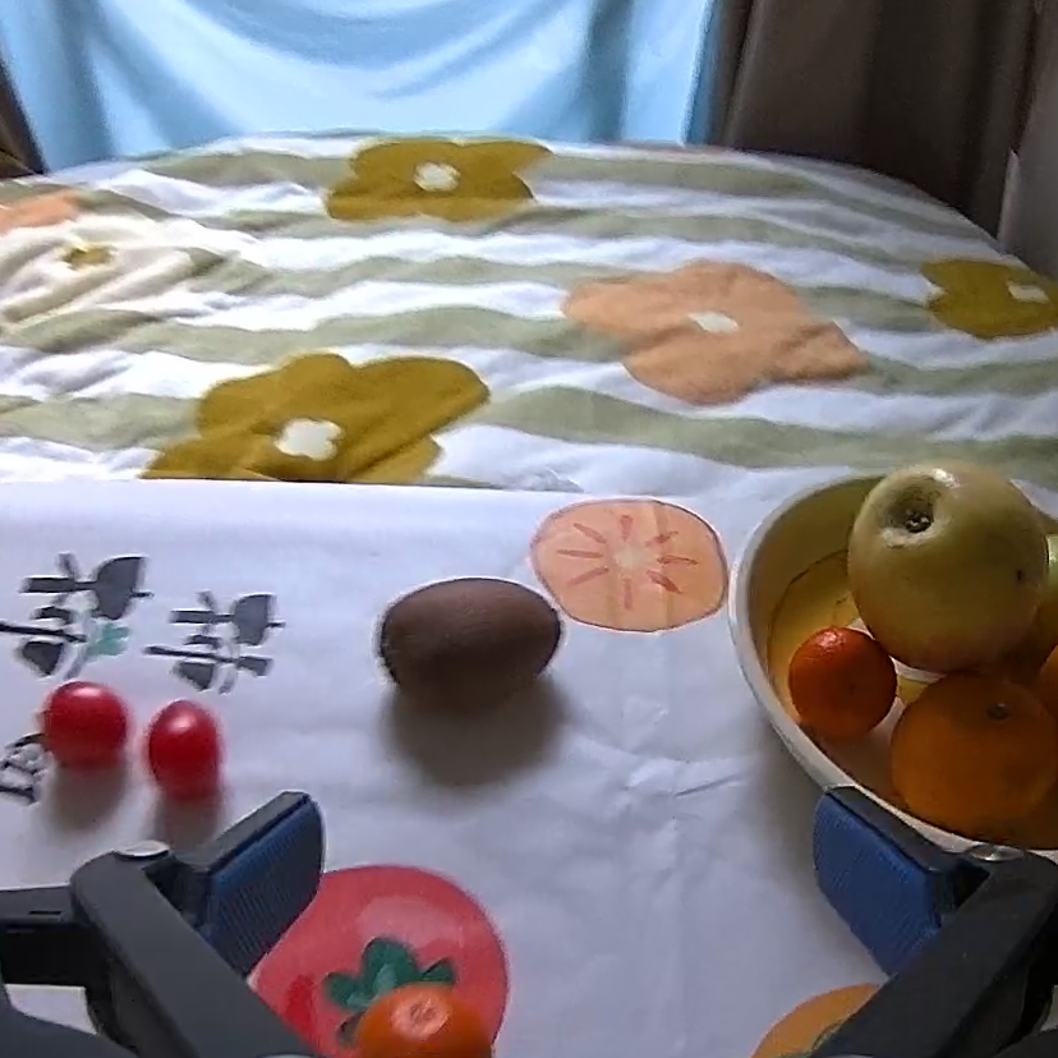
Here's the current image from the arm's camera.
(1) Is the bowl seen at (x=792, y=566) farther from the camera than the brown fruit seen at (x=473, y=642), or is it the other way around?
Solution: The bowl is further away.
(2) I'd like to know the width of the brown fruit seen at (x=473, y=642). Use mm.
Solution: I'd say 63 mm.
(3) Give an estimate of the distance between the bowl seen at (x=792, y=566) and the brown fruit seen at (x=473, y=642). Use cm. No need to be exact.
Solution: ~14 cm
